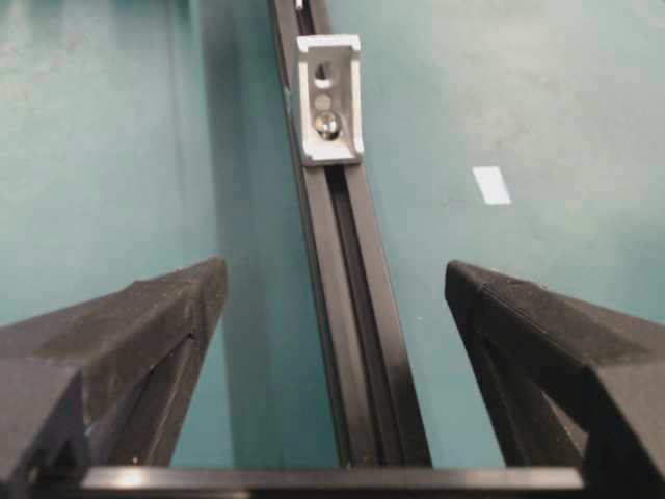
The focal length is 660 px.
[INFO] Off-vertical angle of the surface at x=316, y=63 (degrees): 4°
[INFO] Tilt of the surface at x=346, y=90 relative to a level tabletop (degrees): 78°
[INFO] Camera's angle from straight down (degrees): 34°
